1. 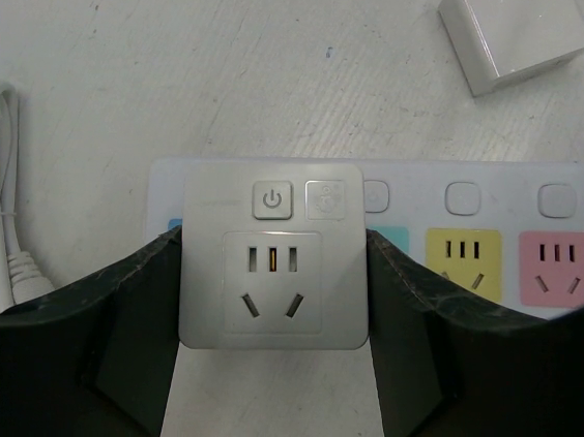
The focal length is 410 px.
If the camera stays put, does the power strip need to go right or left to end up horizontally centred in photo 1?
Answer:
Left
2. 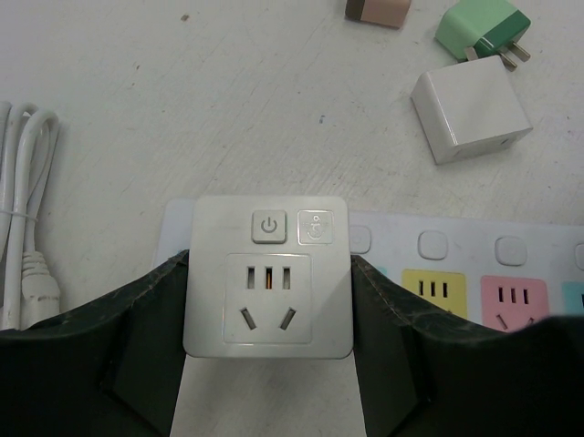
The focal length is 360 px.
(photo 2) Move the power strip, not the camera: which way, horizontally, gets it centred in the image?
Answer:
Left
